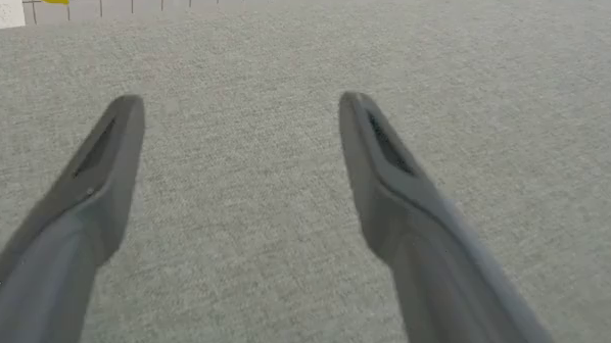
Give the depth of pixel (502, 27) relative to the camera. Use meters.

Around 0.292 meters.

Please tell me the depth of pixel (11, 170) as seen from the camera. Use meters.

Around 0.148 meters.

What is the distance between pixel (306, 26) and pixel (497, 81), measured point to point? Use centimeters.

Around 9.4 centimeters.

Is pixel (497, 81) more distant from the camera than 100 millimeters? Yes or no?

Yes.

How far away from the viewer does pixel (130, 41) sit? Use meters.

Around 0.219 meters.

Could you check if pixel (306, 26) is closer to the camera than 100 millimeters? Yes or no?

No.

